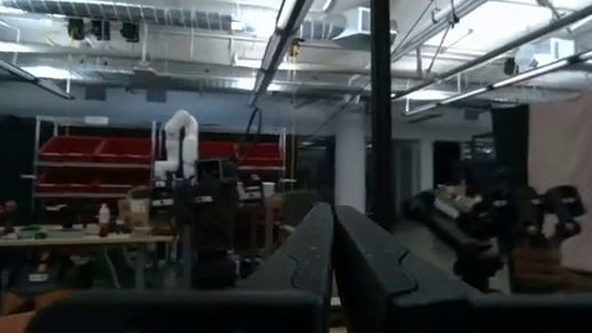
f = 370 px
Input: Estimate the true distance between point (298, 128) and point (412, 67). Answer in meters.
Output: approximately 1.687 meters
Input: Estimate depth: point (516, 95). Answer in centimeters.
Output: approximately 489.1 centimeters
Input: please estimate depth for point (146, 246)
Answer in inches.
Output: approximately 119.7 inches
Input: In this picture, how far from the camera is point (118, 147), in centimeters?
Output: approximately 406.8 centimeters
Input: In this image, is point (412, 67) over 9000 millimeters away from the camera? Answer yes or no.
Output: no
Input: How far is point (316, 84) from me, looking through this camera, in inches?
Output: approximately 199.9 inches
